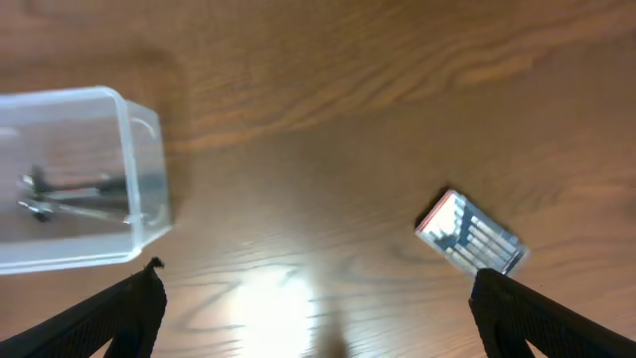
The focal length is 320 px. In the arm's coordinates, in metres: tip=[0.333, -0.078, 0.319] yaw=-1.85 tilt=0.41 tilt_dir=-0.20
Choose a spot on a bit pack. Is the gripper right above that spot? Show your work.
Bit pack: at (469, 236)
Going straight down, the gripper lands at: (324, 198)
Gap right in the picture ≈ 0.188 m
Gap up in the picture ≈ -0.047 m
Picture right, in the arm's axes = (cos(yaw), sin(yaw)) = (cos(-1.85), sin(-1.85)) = (-0.276, -0.961)
Picture up, in the arm's axes = (-sin(yaw), cos(yaw)) = (0.961, -0.276)
Move = gap right × picture right + gap up × picture up = 0.188 × (-0.276, -0.961) + (-0.047) × (0.961, -0.276) = (-0.097, -0.168) m
Target = tip + move = (0.333, -0.078) + (-0.097, -0.168) = (0.236, -0.246) m
Distance to move = √((-0.097)² + (-0.168)²) = 0.194 m
Lined up (within 0.02 m)? 0.194 ≥ 0.02, so no
